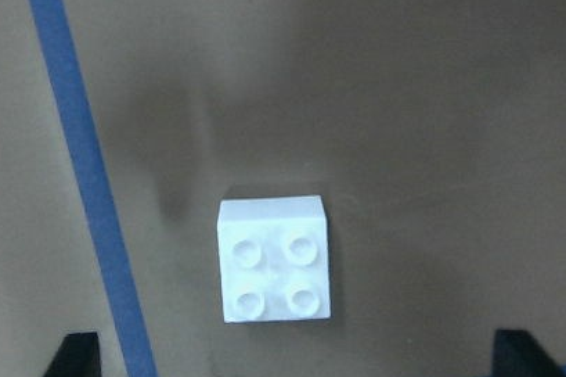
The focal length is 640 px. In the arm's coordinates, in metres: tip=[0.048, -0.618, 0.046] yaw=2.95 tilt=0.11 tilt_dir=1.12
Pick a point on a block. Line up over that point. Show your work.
Block: at (274, 258)
Spot straight below the gripper: (295, 284)
Error right in the picture ≈ -0.005 m
Error up in the picture ≈ 0.007 m
Picture right, in the arm's axes = (cos(yaw), sin(yaw)) = (cos(2.95), sin(2.95)) = (-0.982, 0.190)
Picture up, in the arm's axes = (-sin(yaw), cos(yaw)) = (-0.190, -0.982)
Move = error right × picture right + error up × picture up = -0.005 × (-0.982, 0.190) + 0.007 × (-0.190, -0.982) = (0.004, -0.008) m
Target = tip + move = (0.048, -0.618) + (0.004, -0.008) = (0.052, -0.626) m
Length of the move = √(0.004² + (-0.008)²) = 0.009 m
Lined up before the move (within 0.02 m)? 0.009 < 0.02, so yes
